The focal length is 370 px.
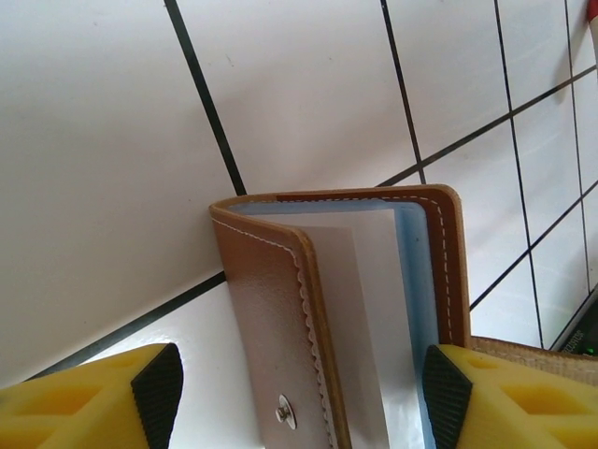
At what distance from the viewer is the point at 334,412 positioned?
8.1 centimetres

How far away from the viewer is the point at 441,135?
20.1cm

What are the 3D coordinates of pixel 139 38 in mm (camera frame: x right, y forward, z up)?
(-48, 113, 58)

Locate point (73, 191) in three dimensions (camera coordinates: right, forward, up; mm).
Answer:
(-65, 106, 10)

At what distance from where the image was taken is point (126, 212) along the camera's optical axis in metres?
0.115

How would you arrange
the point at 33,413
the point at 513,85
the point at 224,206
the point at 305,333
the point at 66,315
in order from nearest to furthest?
the point at 33,413, the point at 305,333, the point at 66,315, the point at 224,206, the point at 513,85

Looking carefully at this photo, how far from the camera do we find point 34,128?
10.0 cm

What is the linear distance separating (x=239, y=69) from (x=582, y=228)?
34.4 cm

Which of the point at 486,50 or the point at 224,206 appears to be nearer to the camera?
the point at 224,206

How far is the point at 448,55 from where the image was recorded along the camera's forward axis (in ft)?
0.652

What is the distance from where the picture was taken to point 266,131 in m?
0.140

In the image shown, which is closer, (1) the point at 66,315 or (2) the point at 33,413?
(2) the point at 33,413

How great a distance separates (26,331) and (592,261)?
436mm

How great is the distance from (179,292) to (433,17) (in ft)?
0.598

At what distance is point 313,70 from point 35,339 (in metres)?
0.133

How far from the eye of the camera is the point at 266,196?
0.452ft

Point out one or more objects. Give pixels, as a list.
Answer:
- snap (284, 410)

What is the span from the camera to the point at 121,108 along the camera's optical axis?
11.1 centimetres
